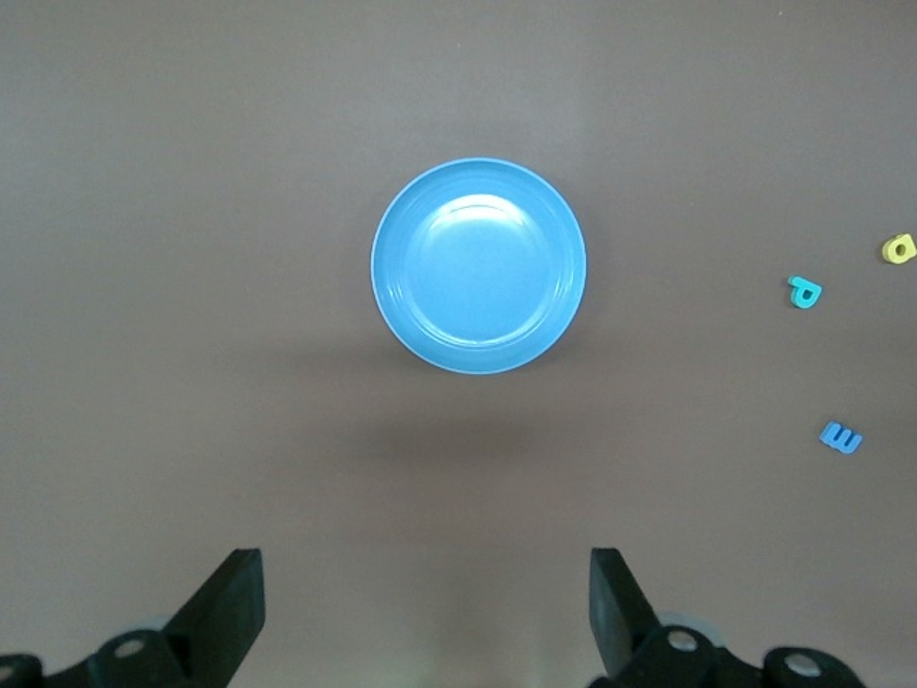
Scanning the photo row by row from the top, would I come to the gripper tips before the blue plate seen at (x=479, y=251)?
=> no
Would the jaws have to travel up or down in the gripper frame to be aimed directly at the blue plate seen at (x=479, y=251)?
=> up
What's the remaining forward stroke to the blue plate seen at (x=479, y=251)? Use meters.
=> around 0.371 meters
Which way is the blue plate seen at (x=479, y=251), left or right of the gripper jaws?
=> right
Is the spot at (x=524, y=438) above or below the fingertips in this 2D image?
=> above
